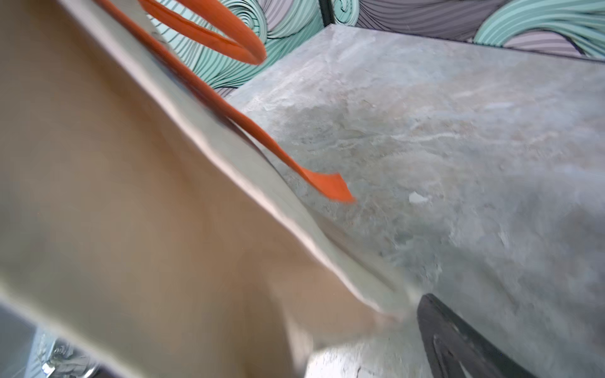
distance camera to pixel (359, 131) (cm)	35.7
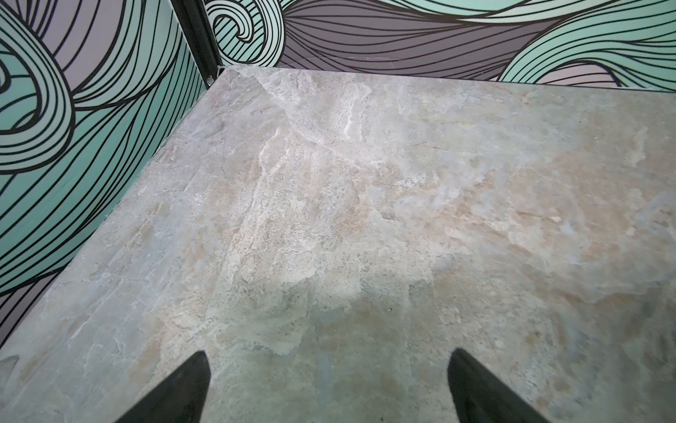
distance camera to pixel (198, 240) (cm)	20.2
